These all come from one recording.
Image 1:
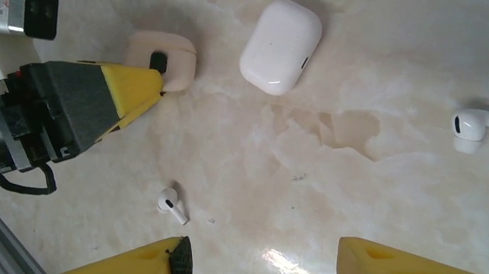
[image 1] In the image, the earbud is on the right.
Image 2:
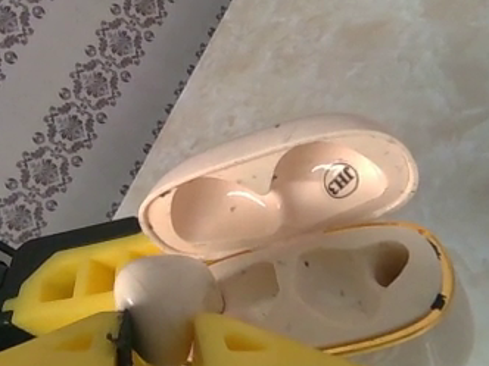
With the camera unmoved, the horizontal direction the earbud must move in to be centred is right.
